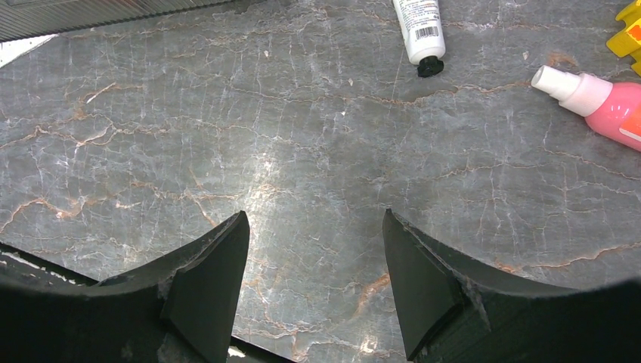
The horizontal offset in the image from the tool tip to the white tube at pixel [419, 23] is 7.0 cm right.
Relative to my fingers, the pink tube at pixel [616, 106] is on my right.
The gripper's remaining advance to be level with the pink tube at pixel [616, 106] is 7.4 cm.
For the fingertips to be even with the white tube at pixel [419, 23], the arm must advance 14.1 cm.
